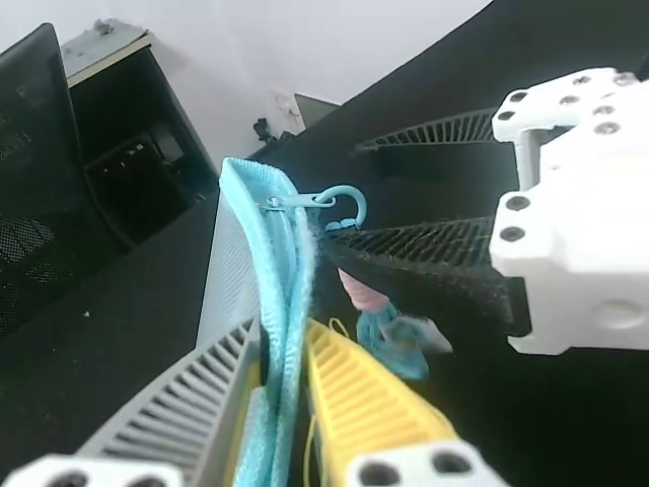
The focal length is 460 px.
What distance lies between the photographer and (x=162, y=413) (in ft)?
0.296

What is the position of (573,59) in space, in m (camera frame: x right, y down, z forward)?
(0.274, -0.188, 0.487)

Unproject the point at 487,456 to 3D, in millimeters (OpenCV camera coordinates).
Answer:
(93, 117, 249)

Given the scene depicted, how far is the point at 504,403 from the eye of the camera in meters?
0.266

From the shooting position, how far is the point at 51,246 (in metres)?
0.671

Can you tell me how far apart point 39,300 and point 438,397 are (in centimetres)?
60.4

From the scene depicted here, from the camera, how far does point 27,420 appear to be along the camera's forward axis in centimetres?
39.4

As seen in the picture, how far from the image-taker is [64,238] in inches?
27.10

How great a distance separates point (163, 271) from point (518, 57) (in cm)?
46.1

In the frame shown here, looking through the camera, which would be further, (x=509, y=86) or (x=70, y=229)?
(x=70, y=229)

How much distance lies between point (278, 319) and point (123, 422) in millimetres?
48

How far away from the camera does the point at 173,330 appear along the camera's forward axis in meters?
0.408

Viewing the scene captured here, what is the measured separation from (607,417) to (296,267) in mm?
206

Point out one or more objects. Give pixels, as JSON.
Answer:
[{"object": "tassel", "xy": [375, 305]}]

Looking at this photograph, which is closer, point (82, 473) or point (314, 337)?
point (82, 473)

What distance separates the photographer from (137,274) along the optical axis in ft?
1.609

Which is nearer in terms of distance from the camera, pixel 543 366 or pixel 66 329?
pixel 543 366

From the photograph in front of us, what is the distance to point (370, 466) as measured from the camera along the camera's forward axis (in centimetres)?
7.6
